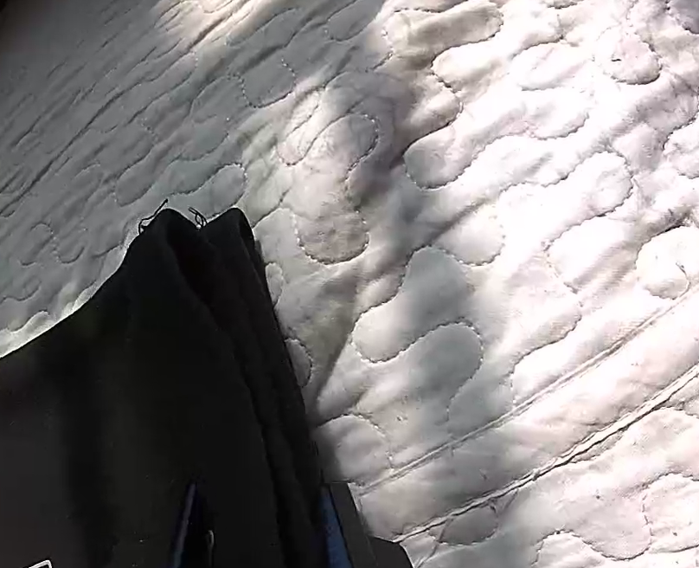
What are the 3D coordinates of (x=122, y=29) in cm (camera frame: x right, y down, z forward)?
(-10.1, -12.6, 21.8)

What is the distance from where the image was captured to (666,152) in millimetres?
116

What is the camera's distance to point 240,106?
17.1 cm

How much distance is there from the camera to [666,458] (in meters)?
0.101

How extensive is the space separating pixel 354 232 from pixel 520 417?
0.063 m

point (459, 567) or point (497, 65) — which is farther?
point (497, 65)

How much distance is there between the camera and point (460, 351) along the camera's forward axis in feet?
0.413

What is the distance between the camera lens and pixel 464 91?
141 millimetres

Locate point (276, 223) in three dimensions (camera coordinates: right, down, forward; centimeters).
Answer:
(-2.1, -1.7, 15.2)

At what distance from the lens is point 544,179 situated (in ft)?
0.416

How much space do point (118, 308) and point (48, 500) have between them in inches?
2.82

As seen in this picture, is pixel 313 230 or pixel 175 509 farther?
pixel 313 230

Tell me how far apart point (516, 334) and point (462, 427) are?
25 mm

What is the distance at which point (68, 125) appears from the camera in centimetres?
21.3

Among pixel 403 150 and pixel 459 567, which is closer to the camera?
pixel 459 567

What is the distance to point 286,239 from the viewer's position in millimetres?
149

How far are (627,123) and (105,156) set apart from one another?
18.4 cm
